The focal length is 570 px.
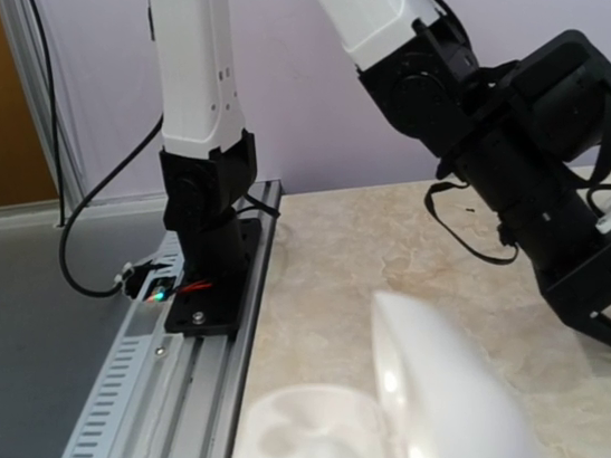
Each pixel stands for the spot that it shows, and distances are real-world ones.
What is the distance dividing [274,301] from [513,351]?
0.730 feet

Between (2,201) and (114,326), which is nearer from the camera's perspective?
(114,326)

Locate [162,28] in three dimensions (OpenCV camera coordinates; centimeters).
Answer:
(-11.3, -15.9, 43.1)

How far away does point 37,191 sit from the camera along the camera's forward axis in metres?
1.43

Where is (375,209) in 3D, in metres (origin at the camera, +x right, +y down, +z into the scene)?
(0.082, -0.023, 0.664)

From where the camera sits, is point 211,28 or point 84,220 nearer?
point 211,28

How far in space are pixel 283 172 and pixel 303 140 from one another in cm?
5.5

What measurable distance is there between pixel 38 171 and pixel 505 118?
4.356 feet

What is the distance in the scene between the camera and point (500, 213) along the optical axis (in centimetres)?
38.7

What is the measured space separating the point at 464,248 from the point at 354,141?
0.795 ft

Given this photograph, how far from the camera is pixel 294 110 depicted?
2.384ft

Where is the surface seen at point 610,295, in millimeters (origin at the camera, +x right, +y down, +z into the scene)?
(206, 44, 356)

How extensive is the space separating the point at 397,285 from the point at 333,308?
0.216ft

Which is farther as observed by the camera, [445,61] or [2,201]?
[2,201]

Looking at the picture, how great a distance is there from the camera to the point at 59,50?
692mm

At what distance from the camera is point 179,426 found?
41.0cm

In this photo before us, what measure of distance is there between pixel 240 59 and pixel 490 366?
18.80 inches

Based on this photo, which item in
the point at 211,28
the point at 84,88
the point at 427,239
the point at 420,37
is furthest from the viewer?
the point at 84,88

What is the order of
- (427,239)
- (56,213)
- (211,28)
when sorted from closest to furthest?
(211,28) → (427,239) → (56,213)

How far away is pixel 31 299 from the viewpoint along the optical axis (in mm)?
594

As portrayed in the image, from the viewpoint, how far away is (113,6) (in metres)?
0.66

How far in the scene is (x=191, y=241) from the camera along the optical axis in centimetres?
53.8

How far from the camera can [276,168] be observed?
0.77 m
